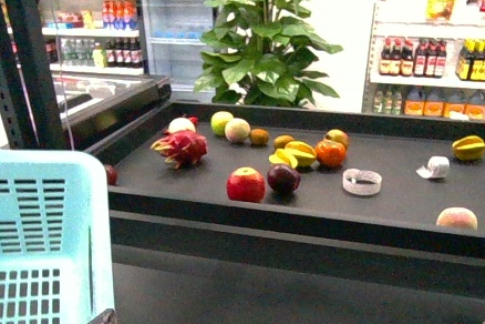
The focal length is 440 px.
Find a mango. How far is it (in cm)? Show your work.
Pixel: (456, 220)
Endpoints: (439, 216), (476, 219)
Size in pixels = sqrt((476 - 439)^2 + (219 - 216)^2) = 37 px
Real size ≈ 7.0 cm
Distance = focal length * real size / size in pixels = 440 * 7.0 / 37 = 83.2 cm
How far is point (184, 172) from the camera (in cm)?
117.4
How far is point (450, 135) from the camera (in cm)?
136.1
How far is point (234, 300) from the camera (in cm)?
75.0
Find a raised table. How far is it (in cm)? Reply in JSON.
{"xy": [389, 205], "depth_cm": 102.6}
